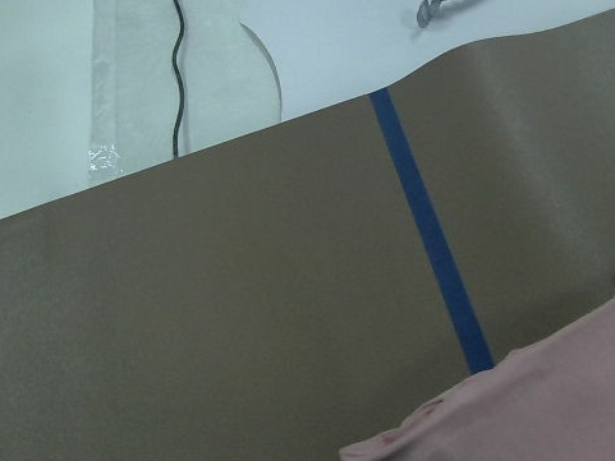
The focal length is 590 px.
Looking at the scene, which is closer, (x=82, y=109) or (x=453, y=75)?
(x=453, y=75)

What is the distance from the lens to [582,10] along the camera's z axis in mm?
420

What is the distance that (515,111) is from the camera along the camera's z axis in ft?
0.94

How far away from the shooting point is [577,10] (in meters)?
0.42

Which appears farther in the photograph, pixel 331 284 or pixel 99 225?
pixel 99 225

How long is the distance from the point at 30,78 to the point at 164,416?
40.0 cm

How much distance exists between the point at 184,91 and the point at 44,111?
0.13 metres

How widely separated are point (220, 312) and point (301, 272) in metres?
0.04

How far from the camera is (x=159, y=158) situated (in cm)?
46.4

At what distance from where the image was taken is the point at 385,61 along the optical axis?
448mm

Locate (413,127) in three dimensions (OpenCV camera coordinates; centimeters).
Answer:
(5.4, -5.2, 29.6)

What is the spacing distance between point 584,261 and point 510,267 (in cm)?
3.1

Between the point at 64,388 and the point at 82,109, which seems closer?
the point at 64,388

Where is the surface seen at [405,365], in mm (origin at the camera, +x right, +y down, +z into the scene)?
(41, 57, 250)

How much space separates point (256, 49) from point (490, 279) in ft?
1.03

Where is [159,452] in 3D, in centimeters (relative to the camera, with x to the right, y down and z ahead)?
(-6.3, 9.5, 26.2)

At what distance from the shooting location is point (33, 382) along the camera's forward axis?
29.2 centimetres

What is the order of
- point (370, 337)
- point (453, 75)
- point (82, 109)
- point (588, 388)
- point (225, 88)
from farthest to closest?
point (82, 109), point (225, 88), point (453, 75), point (370, 337), point (588, 388)

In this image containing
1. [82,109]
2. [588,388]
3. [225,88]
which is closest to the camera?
[588,388]

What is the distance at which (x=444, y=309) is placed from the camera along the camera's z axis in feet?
0.84

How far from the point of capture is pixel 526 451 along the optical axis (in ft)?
0.74

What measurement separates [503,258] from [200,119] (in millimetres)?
291

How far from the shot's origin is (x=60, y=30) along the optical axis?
1.844 feet
